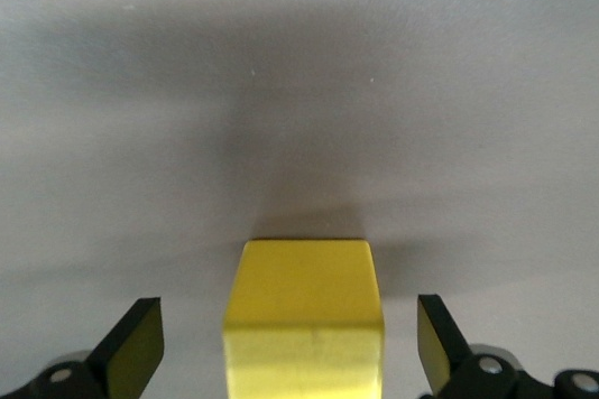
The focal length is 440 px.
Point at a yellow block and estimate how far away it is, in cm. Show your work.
Pixel: (304, 324)
Endpoints: (223, 326), (384, 326)
Apparent size = 384 - 223 = 161 px
Physical size ≈ 4.7 cm
Distance = focal length * physical size / apparent size = 440 * 4.7 / 161 = 12.8 cm
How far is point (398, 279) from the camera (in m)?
0.180
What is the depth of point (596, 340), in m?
0.188
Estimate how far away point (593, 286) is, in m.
0.179
